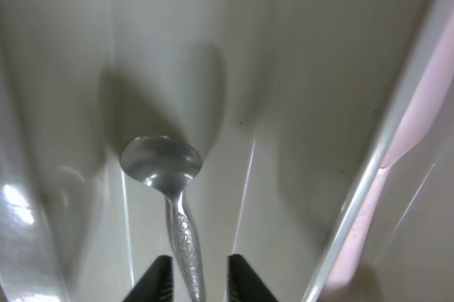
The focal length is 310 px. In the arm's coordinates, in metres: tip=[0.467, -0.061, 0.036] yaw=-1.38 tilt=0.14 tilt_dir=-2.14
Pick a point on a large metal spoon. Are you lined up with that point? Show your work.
Large metal spoon: at (160, 161)
Going straight down, the gripper lands at: (191, 194)
Offset right in the image ≈ -0.011 m
Offset up in the image ≈ 0.018 m
Image right, in the arm's axes = (cos(yaw), sin(yaw)) = (cos(-1.38), sin(-1.38)) = (0.190, -0.982)
Image up, in the arm's axes = (-sin(yaw), cos(yaw)) = (0.982, 0.190)
Move = offset right × image right + offset up × image up = -0.011 × (0.190, -0.982) + 0.018 × (0.982, 0.190) = (0.016, 0.014) m
Goal = tip + move = (0.467, -0.061) + (0.016, 0.014) = (0.483, -0.047) m
Length of the move = √(0.016² + 0.014²) = 0.021 m
Lined up (within 0.02 m)? 0.021 ≥ 0.02, so no
